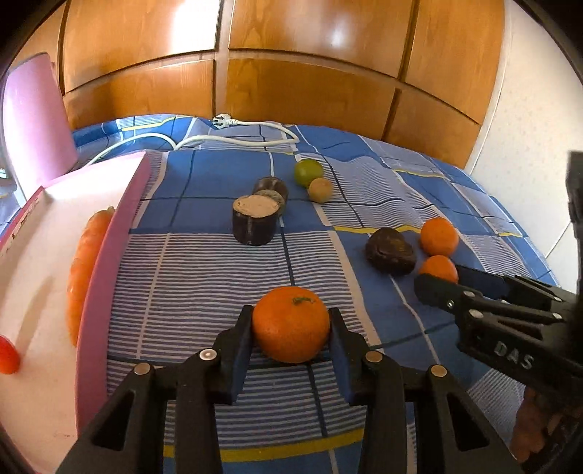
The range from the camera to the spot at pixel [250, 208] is 15.4cm.
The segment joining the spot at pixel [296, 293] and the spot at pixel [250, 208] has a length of 7.8cm.
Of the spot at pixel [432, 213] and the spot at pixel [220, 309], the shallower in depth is the spot at pixel [220, 309].
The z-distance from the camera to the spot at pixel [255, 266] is 14.8cm.
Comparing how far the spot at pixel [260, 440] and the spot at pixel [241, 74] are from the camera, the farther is the spot at pixel [241, 74].
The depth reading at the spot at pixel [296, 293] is 10.4cm.
